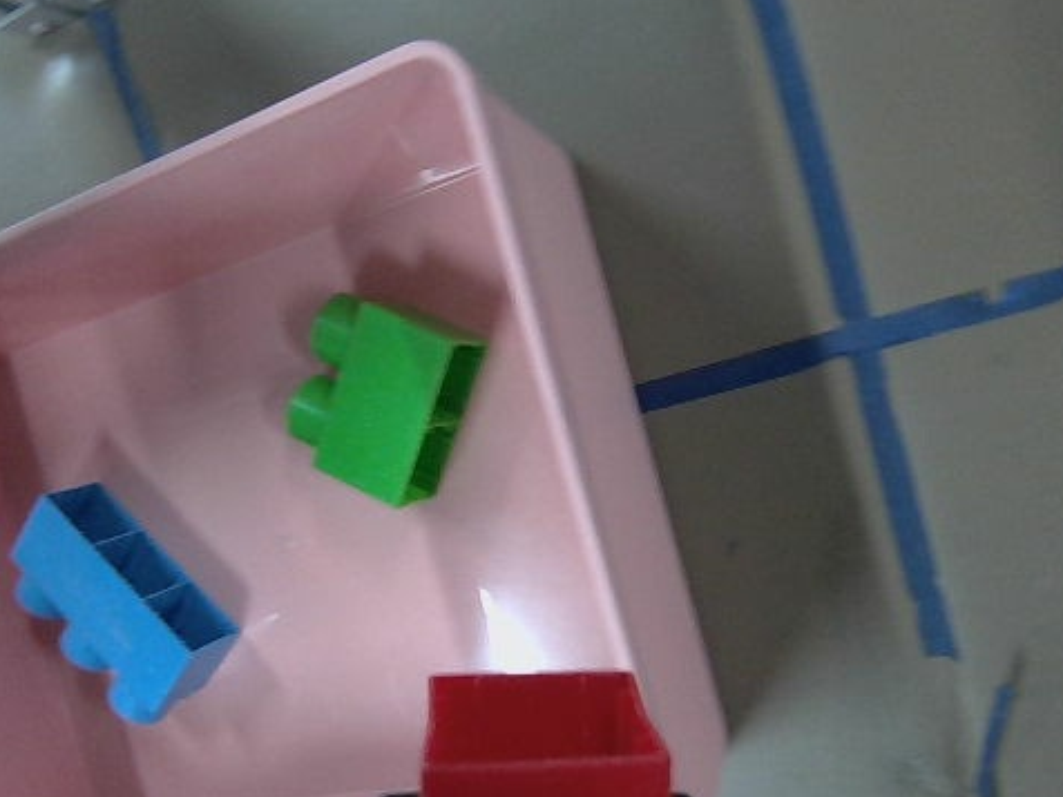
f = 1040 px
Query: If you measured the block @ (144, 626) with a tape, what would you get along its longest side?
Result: Somewhere around 9.9 centimetres.
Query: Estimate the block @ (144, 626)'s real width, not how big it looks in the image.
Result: Around 5.9 centimetres, I'd say.
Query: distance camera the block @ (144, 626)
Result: Roughly 41.7 centimetres.
